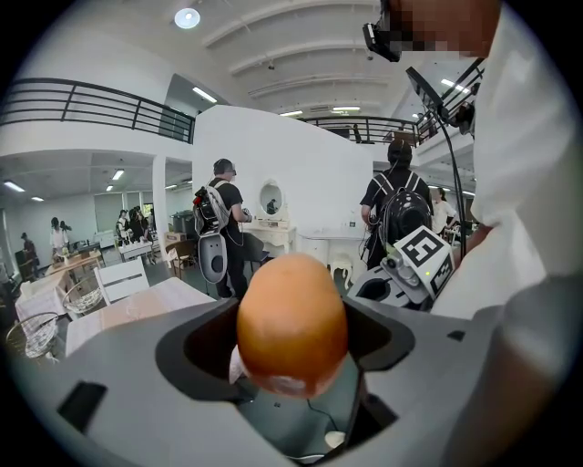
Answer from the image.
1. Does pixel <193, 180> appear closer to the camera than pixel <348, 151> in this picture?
No.
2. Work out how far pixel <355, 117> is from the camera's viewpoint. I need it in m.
3.14 meters.
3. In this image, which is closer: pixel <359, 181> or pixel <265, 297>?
Pixel <265, 297>.
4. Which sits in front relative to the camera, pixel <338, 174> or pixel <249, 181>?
Pixel <338, 174>.
